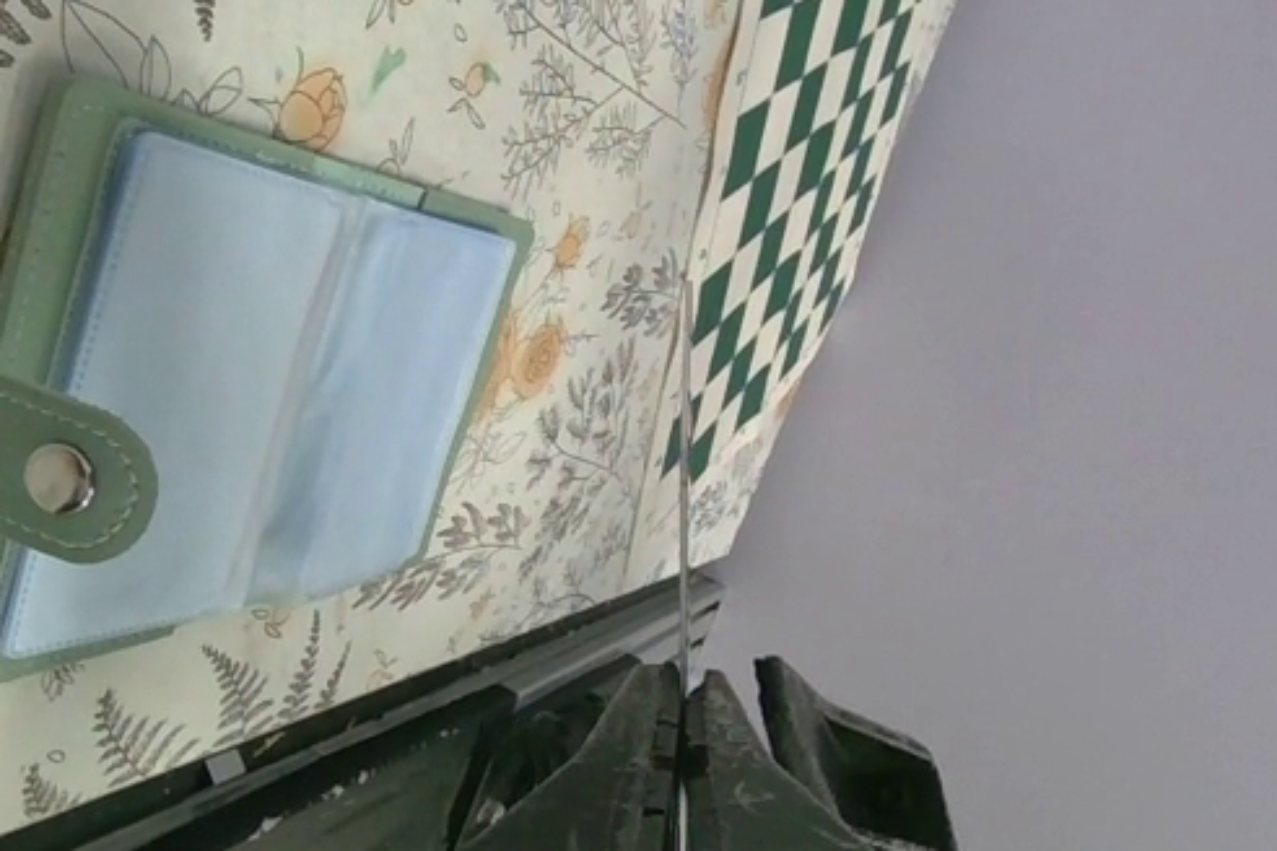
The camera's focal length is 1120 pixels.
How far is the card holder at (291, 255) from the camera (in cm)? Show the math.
Physical span ≈ 10.3 cm
Edges: (104, 650), (268, 141)
Span in the image = √((268 − 104)² + (650 − 141)²) = 535 px
Depth = focal length × physical span ÷ span in the image = 1120 × 10.3 ÷ 535 = 21.6 cm
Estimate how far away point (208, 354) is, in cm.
20.3
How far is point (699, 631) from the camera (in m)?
0.841
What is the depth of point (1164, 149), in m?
0.740
